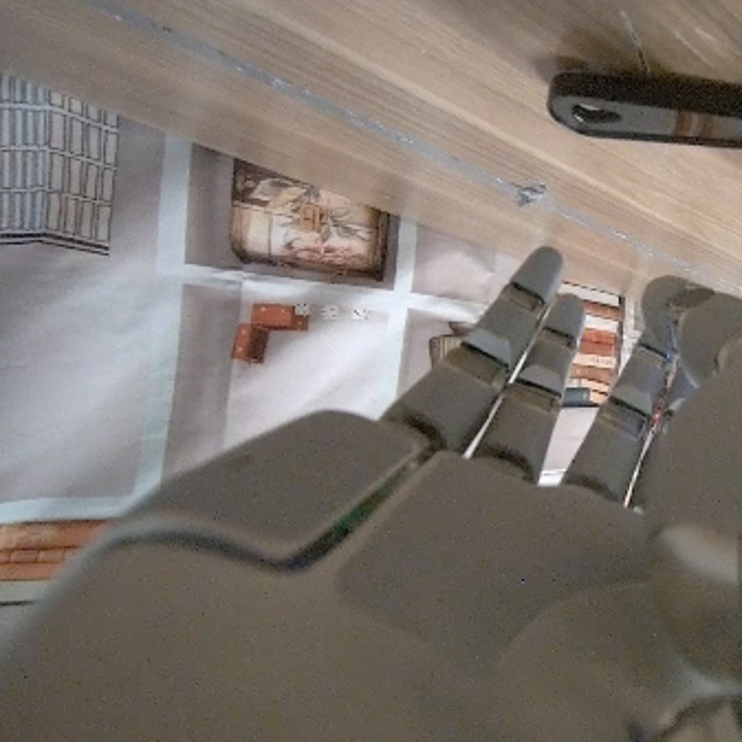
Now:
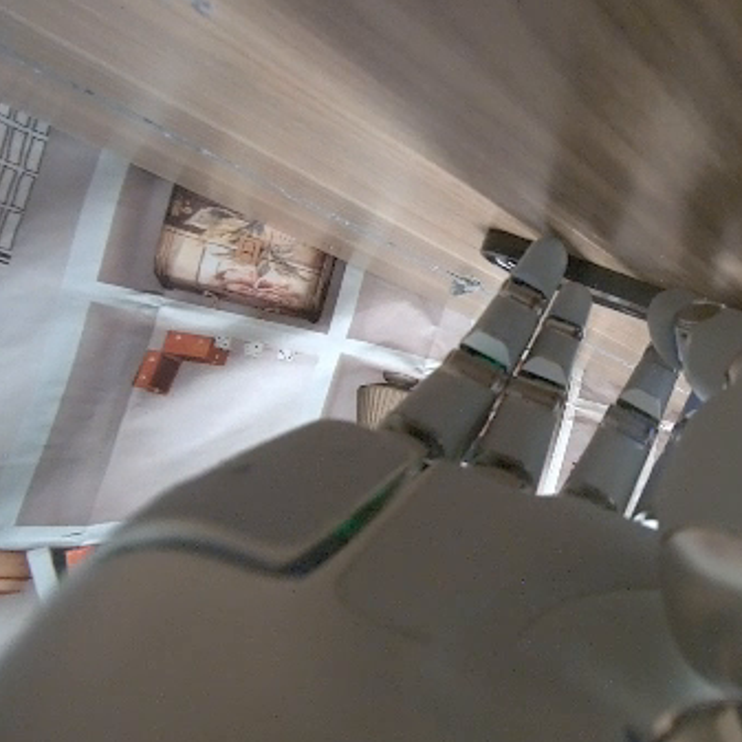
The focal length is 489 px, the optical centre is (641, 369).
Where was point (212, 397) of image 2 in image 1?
[302, 362]
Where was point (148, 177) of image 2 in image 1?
[211, 155]
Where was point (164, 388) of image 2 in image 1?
[259, 358]
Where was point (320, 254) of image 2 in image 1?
[374, 212]
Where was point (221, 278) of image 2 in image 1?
[290, 247]
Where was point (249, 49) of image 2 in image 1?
out of view
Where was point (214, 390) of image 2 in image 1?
[303, 355]
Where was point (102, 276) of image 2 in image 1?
[188, 258]
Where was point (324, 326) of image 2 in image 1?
[389, 283]
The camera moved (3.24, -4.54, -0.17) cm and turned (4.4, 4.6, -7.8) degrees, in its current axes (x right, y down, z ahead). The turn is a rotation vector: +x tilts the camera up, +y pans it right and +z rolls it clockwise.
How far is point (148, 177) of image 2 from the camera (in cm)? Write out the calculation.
Match in image 1: (211, 155)
Lens distortion: small, but non-square pixels can throw off triangulation
Depth by eye: about 43.7 cm
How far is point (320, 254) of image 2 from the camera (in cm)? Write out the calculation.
Match in image 1: (374, 212)
Lens distortion: small, but non-square pixels can throw off triangulation
Depth by eye: about 53.1 cm
